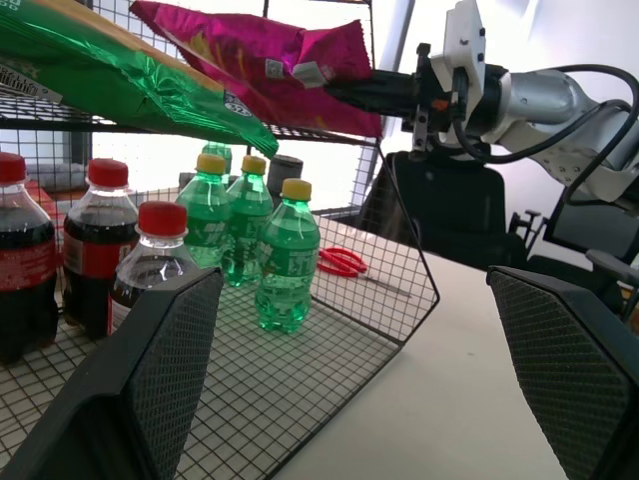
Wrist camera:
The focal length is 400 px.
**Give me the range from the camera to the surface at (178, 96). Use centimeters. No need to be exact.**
17 centimeters.

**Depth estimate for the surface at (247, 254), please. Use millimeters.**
464 millimeters.

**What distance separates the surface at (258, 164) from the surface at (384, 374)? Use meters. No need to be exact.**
0.26 meters.

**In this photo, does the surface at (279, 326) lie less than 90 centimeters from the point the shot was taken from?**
Yes.

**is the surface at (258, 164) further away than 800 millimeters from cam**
No.

